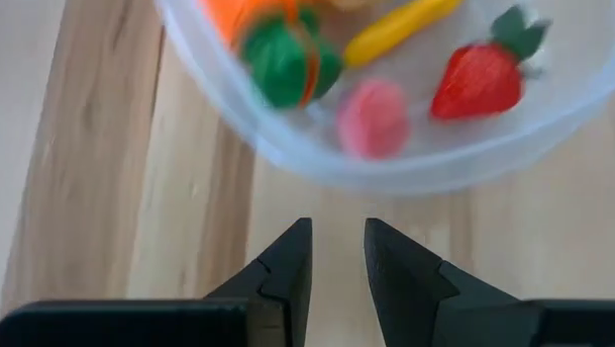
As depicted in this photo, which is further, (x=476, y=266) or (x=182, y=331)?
(x=476, y=266)

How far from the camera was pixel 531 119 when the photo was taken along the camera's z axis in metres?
0.160

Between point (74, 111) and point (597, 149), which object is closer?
point (74, 111)

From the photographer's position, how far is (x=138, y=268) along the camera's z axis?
0.426 ft

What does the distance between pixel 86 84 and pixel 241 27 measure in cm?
7.6

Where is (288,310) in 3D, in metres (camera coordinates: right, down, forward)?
(-0.004, 0.025, 0.060)

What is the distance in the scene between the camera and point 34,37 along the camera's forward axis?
0.142 meters

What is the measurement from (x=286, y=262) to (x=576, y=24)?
8.17 inches

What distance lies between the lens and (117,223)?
132 mm

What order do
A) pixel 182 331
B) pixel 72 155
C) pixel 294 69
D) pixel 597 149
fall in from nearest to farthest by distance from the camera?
pixel 182 331 → pixel 294 69 → pixel 72 155 → pixel 597 149

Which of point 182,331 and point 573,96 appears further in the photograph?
point 573,96

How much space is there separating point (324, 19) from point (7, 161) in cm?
14.6

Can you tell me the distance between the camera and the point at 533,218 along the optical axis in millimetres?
151

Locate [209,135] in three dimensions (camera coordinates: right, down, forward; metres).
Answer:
(-0.042, -0.017, 0.142)

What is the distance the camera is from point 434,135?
15.3 centimetres

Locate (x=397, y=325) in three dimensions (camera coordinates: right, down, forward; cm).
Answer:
(2.2, 3.6, 7.7)

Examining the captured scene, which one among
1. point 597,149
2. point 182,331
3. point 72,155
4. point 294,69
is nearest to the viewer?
point 182,331

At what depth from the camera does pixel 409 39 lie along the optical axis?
0.511ft

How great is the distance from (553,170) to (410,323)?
0.446 feet

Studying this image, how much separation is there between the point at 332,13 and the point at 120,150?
11.3 centimetres

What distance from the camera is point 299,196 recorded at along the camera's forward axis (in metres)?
0.142

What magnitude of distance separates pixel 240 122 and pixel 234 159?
1.6 centimetres

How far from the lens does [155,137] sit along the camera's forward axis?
0.458 feet
